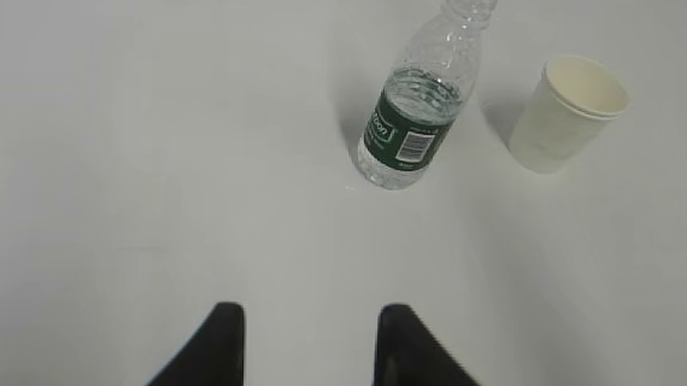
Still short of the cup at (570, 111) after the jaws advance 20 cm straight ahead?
yes

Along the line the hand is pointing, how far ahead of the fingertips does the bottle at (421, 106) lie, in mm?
291 mm

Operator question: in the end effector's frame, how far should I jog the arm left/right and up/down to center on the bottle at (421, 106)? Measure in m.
right 0.074 m, down 0.028 m

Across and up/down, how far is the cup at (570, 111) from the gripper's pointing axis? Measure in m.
right 0.199 m, down 0.046 m

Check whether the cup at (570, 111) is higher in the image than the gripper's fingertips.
yes

